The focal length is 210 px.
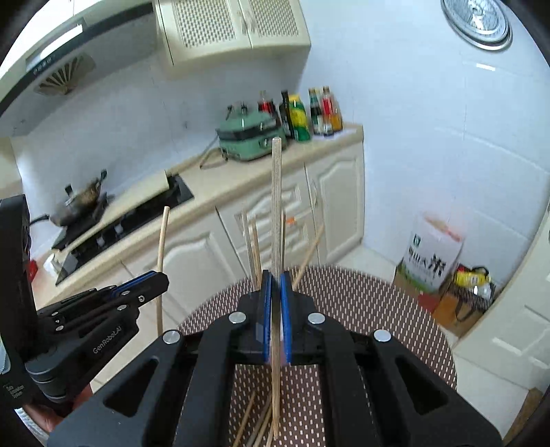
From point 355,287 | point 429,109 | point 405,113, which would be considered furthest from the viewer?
point 405,113

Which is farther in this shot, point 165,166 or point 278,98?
point 278,98

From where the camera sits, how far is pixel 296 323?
8.1cm

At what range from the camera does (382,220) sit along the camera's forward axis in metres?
1.097

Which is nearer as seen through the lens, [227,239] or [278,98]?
[227,239]

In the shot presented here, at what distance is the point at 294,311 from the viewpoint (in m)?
0.089

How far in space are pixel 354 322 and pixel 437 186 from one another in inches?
29.34

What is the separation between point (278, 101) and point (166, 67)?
0.755 metres

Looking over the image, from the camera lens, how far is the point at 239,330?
7.6cm

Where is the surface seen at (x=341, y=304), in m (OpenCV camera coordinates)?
(0.130, 0.154, 0.367)

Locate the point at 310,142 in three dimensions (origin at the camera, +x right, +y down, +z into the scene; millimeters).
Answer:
(174, -371, 920)

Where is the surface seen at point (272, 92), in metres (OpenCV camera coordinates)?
(-0.002, -0.815, 1.145)

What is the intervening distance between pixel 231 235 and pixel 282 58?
1157 millimetres

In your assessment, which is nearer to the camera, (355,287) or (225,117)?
(355,287)

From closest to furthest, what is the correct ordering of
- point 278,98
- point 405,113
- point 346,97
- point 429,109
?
1. point 429,109
2. point 405,113
3. point 346,97
4. point 278,98

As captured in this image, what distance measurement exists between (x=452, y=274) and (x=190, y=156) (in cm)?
144.5

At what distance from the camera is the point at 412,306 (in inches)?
12.25

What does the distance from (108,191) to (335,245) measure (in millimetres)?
1336

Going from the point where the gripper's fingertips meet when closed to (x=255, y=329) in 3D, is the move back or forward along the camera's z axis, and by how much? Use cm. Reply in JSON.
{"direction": "back", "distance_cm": 5.1}

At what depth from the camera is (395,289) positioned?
1.164ft

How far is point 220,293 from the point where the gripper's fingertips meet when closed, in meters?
0.374

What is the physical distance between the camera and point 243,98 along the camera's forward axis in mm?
1078

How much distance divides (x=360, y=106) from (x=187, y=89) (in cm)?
89.2

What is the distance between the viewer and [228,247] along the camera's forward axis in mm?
802

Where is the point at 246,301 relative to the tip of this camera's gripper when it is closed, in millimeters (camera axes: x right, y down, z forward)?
(-14, 1, -33)

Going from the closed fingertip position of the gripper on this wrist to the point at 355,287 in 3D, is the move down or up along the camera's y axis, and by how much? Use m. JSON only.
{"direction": "down", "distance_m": 0.092}

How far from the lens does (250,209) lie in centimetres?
78.5
